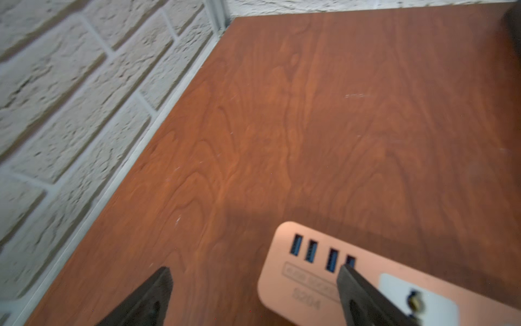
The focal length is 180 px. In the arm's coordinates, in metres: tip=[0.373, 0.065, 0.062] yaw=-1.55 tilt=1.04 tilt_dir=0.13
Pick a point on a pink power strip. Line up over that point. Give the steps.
Pink power strip: at (310, 281)
Spot straight below the gripper: (263, 273)
Offset right in the image ≈ 0.027 m
Offset up in the image ≈ -0.005 m
Image right, in the arm's axes = (cos(yaw), sin(yaw)) = (cos(-1.55), sin(-1.55)) = (0.021, -1.000)
Image up, in the arm's axes = (-sin(yaw), cos(yaw)) = (1.000, 0.021)
Move = offset right · image right + offset up · image up = 0.027 · (0.021, -1.000) + (-0.005) · (1.000, 0.021) = (-0.004, -0.027) m
Goal = tip + move = (0.373, 0.065) + (-0.004, -0.027) = (0.369, 0.038) m
Length of the move = √((-0.004)² + (-0.027)²) = 0.027 m
Lined up before moving (within 0.02 m)? 0.027 ≥ 0.02, so no
